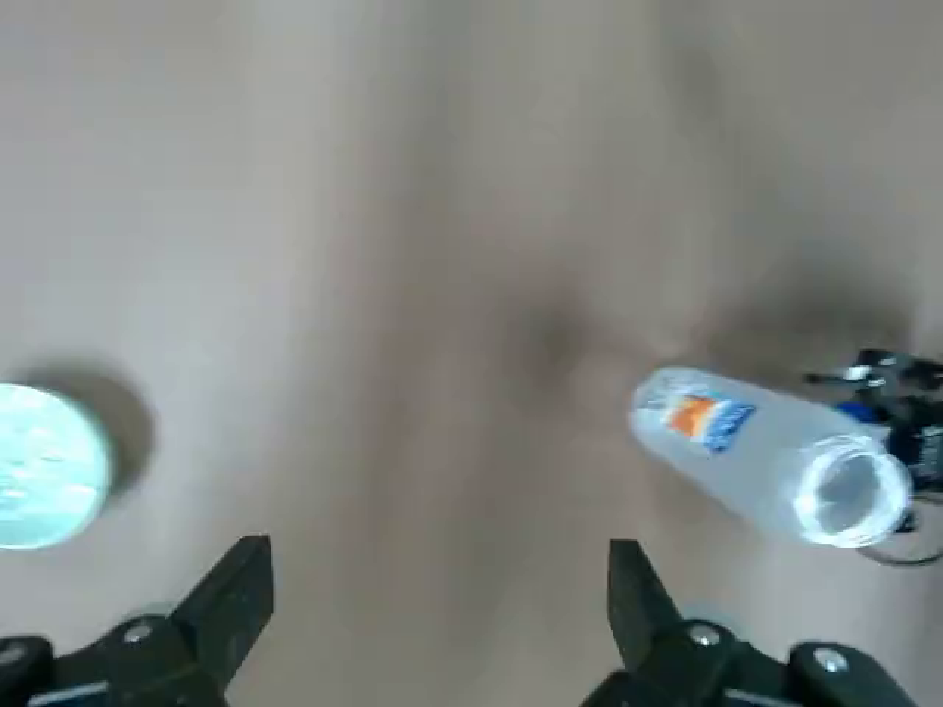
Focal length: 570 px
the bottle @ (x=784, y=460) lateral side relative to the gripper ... Right
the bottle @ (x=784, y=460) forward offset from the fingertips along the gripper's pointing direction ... 7.2 inches
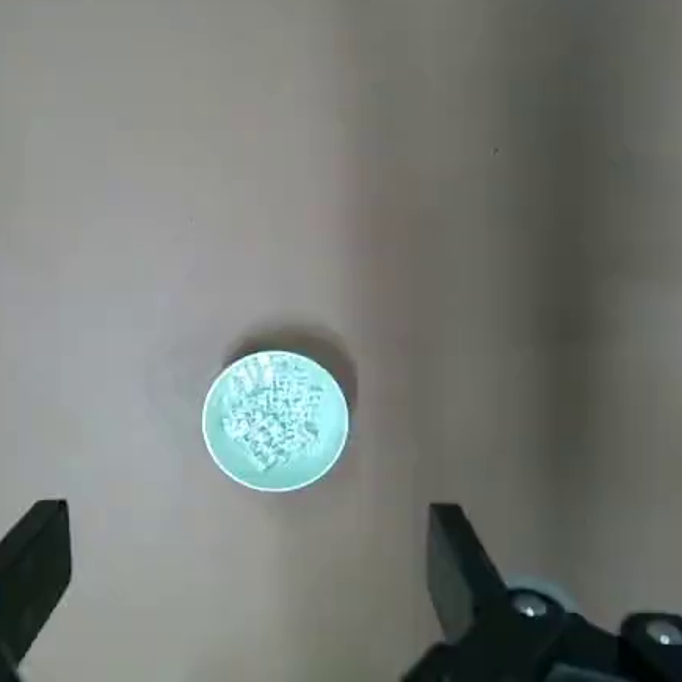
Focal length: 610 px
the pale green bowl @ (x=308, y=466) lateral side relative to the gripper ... Right
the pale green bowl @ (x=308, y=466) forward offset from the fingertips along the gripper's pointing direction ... 16.5 inches
